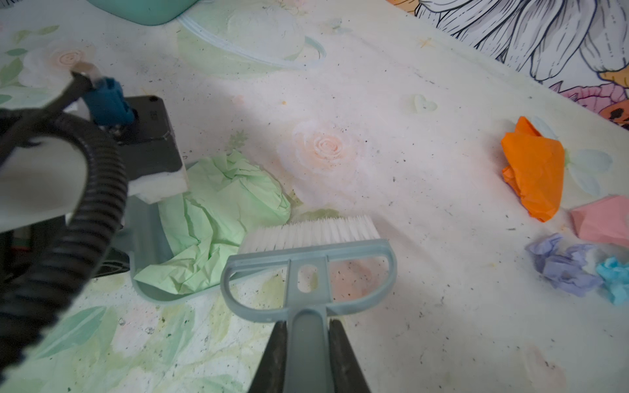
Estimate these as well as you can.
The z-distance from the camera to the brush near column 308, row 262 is 120 mm.
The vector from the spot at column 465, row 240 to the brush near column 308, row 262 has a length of 202 mm.
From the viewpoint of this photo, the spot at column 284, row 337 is 74 mm away.
